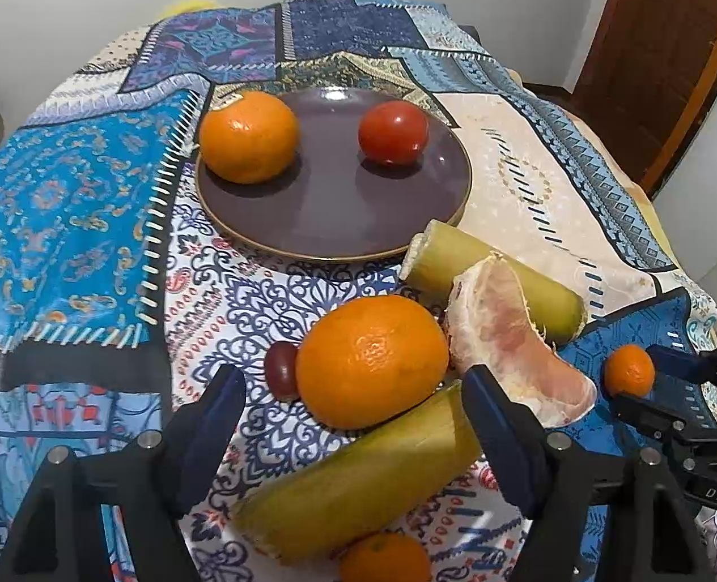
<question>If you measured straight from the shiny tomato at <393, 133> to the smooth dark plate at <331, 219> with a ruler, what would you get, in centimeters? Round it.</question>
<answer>roughly 7 centimeters</answer>
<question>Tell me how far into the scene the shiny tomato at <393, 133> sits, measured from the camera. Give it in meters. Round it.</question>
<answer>roughly 0.21 meters</answer>
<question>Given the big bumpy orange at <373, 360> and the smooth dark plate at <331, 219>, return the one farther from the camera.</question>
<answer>the smooth dark plate</answer>
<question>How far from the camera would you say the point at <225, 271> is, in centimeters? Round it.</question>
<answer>roughly 18 centimeters</answer>
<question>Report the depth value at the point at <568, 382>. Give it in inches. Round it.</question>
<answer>roughly 6 inches</answer>
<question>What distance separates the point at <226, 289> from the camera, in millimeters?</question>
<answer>roughly 176 millimeters</answer>
